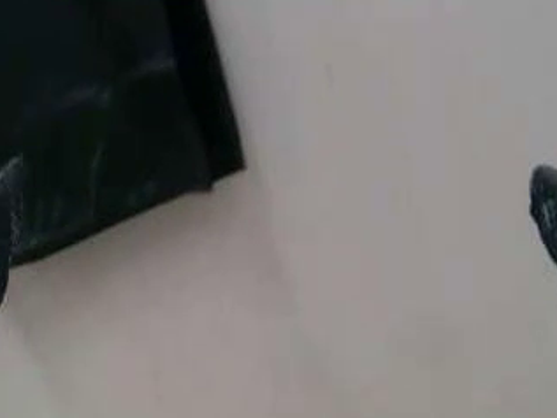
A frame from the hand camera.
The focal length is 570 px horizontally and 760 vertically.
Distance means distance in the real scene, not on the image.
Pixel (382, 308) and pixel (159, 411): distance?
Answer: Approx. 25.4 cm
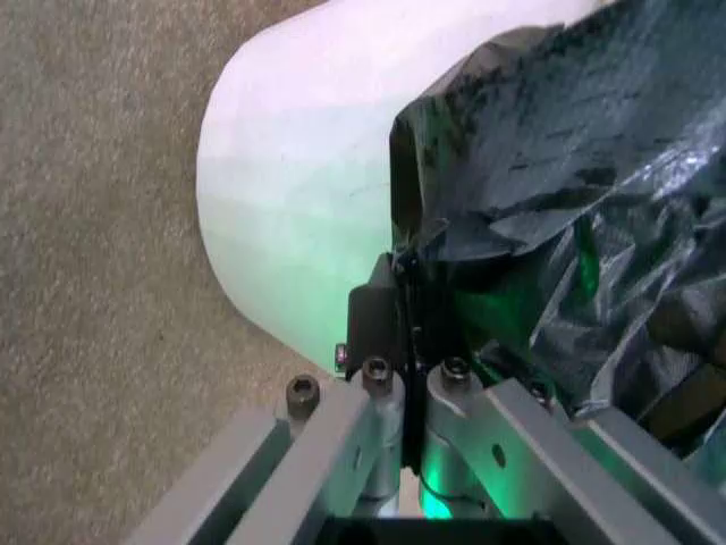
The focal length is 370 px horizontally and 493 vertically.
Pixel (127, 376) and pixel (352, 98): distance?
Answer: Approx. 20.5 cm
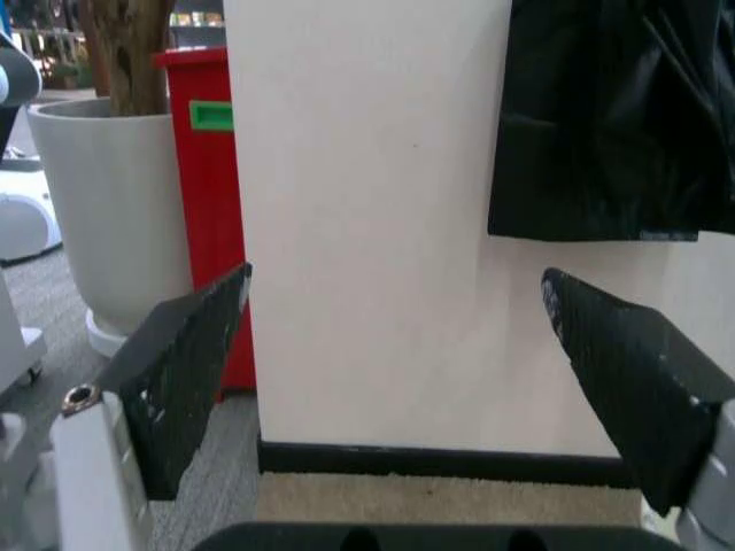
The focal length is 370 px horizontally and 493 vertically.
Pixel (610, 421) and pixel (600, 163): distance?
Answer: Approx. 50.5 cm
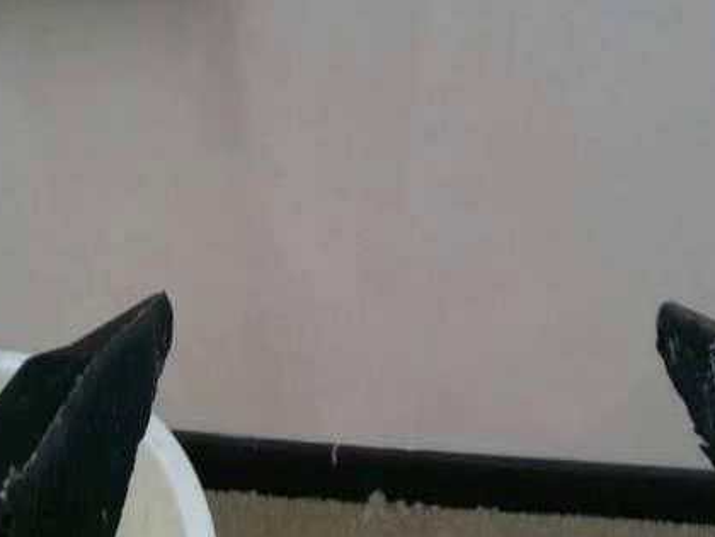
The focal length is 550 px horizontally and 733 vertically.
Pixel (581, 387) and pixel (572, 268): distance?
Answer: Approx. 9.9 cm
